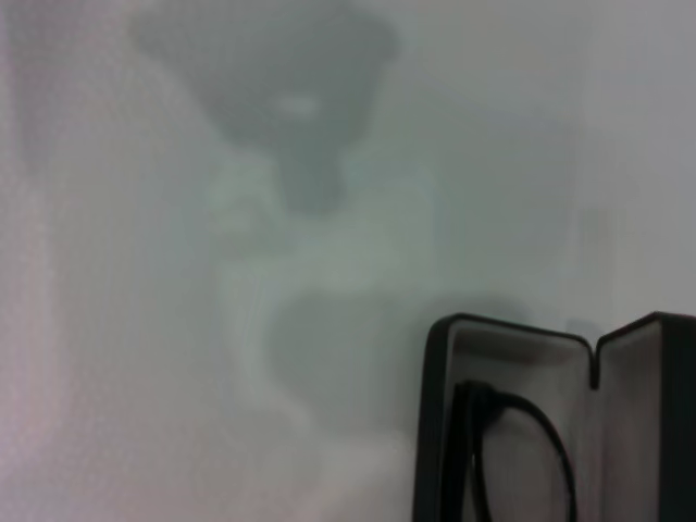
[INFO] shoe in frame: False.
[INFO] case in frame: True.
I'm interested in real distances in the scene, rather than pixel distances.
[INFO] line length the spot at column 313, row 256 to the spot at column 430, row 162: 71 millimeters.
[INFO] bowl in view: False.
